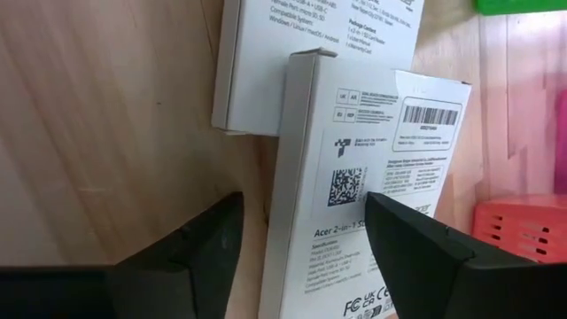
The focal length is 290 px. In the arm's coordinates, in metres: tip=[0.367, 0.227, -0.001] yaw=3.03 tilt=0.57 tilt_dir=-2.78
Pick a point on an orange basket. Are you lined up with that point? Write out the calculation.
Orange basket: pixel (520, 222)
Going straight down, the gripper lands at: (309, 206)
Offset right in the picture ≈ 0.162 m
Offset up in the picture ≈ -0.032 m
Picture right, in the arm's axes = (cos(yaw), sin(yaw)) = (cos(3.03), sin(3.03)) = (-0.994, 0.111)
Picture up, in the arm's axes = (-sin(yaw), cos(yaw)) = (-0.111, -0.994)
Move = offset right × picture right + offset up × picture up = 0.162 × (-0.994, 0.111) + (-0.032) × (-0.111, -0.994) = (-0.157, 0.050) m
Goal = tip + move = (0.367, 0.227) + (-0.157, 0.050) = (0.210, 0.277) m
Distance to move = √((-0.157)² + 0.050²) = 0.165 m
Lined up (within 0.02 m)? 0.165 ≥ 0.02, so no
